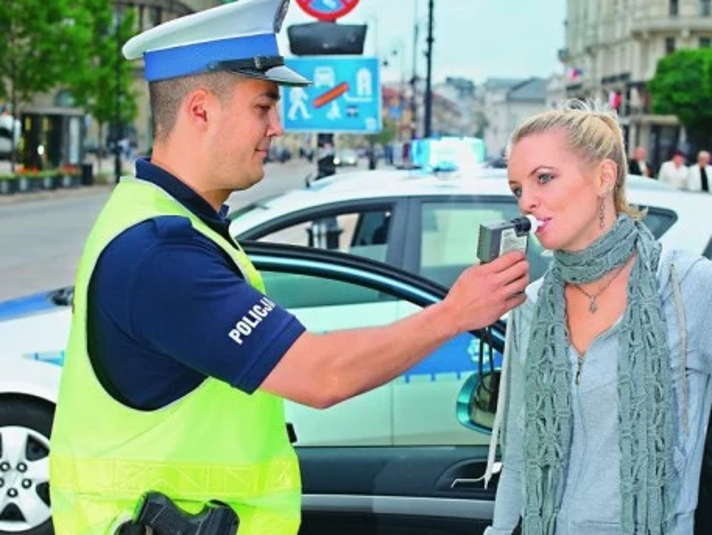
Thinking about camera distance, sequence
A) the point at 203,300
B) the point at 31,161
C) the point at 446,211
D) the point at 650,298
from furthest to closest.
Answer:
1. the point at 31,161
2. the point at 446,211
3. the point at 650,298
4. the point at 203,300

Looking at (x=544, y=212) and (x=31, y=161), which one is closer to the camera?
(x=544, y=212)

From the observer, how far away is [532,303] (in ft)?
8.66

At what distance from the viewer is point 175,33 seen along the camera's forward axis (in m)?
2.20

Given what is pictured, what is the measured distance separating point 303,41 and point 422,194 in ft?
15.3

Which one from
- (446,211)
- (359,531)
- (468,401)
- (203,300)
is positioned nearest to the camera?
(203,300)

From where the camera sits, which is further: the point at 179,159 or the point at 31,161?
the point at 31,161

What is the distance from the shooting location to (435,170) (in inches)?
269

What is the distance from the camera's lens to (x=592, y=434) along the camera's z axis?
2476mm

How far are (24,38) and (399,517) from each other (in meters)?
40.7

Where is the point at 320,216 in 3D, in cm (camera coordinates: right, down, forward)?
(-17, -24, 611)

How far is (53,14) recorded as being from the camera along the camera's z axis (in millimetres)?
42811

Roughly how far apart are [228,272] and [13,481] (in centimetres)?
371

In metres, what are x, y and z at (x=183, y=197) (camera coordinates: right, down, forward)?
(-0.28, -0.12, 2.18)

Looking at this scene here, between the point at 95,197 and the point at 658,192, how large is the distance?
1430 inches

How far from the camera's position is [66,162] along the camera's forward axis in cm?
5757

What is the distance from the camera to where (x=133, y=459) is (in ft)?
6.78

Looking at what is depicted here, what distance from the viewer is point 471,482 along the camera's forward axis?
14.2 feet

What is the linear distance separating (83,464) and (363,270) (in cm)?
240

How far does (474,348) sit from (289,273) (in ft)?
2.39

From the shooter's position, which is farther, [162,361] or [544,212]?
[544,212]

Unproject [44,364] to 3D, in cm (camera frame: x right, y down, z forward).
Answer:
(-124, 39, 532)

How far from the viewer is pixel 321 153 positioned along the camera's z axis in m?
12.1
